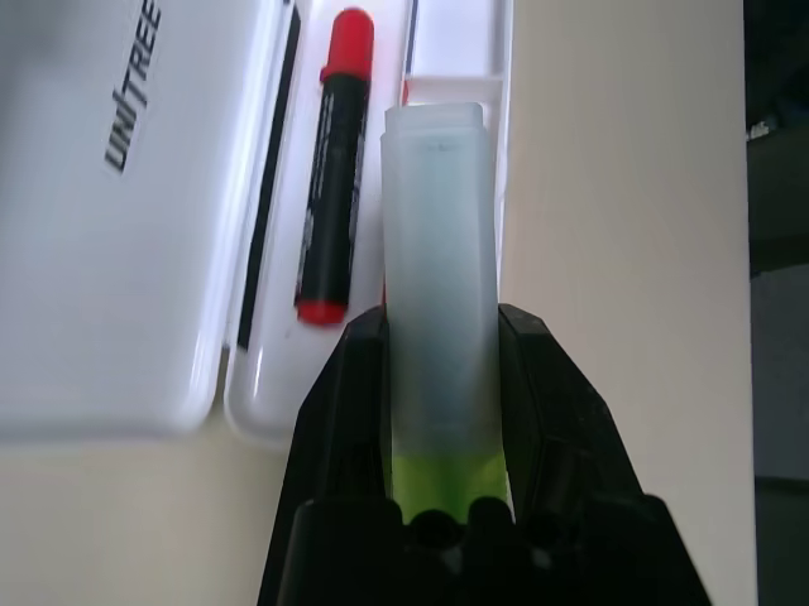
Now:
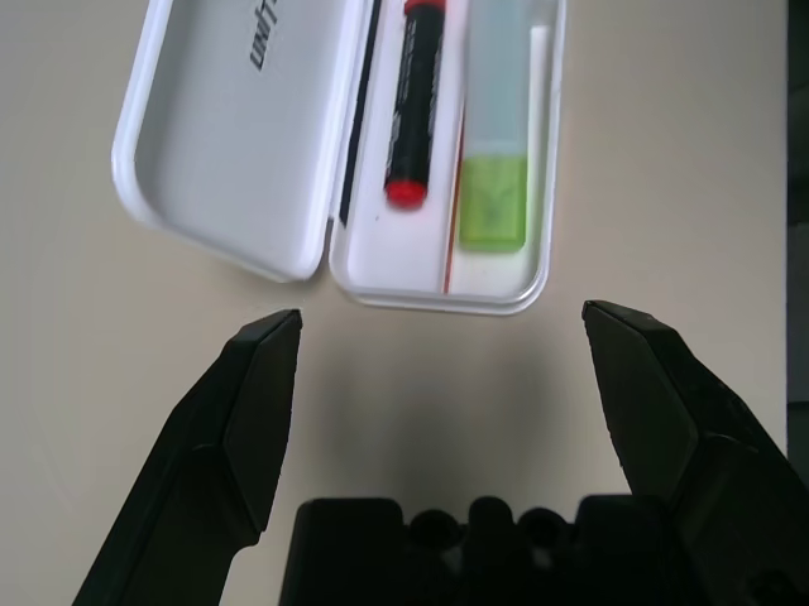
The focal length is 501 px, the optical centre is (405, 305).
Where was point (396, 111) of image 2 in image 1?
[309, 208]
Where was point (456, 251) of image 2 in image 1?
hidden
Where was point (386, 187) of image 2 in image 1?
[296, 305]
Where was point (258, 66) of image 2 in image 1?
[119, 168]
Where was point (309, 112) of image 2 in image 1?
[196, 212]
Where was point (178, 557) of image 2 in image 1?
on the gripper
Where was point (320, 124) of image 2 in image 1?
[213, 223]
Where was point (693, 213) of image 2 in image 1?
[652, 348]
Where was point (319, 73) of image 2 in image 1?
[211, 160]
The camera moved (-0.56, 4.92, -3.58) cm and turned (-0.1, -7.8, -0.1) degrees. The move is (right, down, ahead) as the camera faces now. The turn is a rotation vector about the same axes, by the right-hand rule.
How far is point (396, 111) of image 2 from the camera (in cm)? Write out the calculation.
In image 1: (309, 208)
Lens distortion: small
Without the rotation = (309, 208) rotated by (0.1, 7.8, 0.1) degrees = (378, 209)
Shift in y = 209 − 111 = 98 px
Pixels from centre = 209 − 305 = -96 px
Depth = (focal length × move down − pixels from centre × move ahead) ÷ shift = (501 × 4.92 − (-96) × (-3.58)) ÷ 98 = (2464.92 − 343.68) ÷ 98 = 2121.24 ÷ 98 = 21.6 cm
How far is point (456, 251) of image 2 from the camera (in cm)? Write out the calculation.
In image 1: hidden, so can't triangulate
Estimated depth ≈ 20.2 cm
